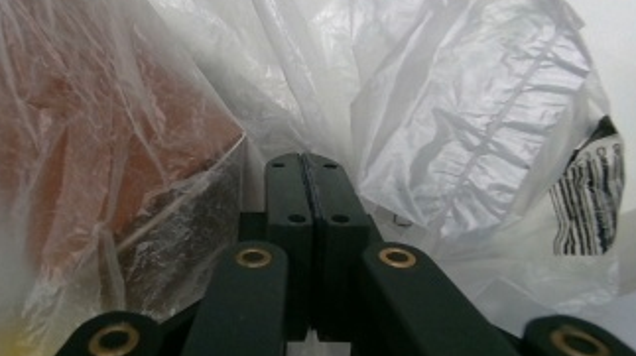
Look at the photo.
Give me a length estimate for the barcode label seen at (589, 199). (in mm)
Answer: 35 mm
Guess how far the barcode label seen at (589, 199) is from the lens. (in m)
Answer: 0.125 m
